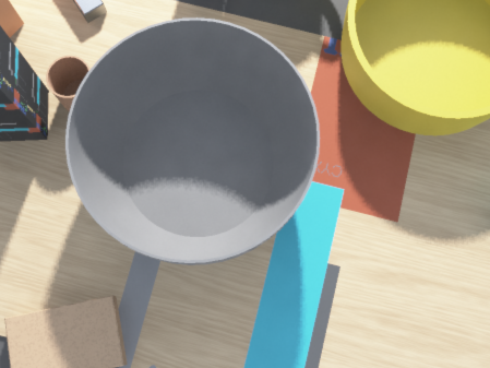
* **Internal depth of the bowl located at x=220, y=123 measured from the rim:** 7 centimeters
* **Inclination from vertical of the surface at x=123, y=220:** 29 degrees
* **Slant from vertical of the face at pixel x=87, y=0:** 90 degrees
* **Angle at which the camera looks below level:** 78 degrees
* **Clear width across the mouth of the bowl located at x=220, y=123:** 15 centimeters
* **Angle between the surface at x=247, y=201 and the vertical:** 90 degrees
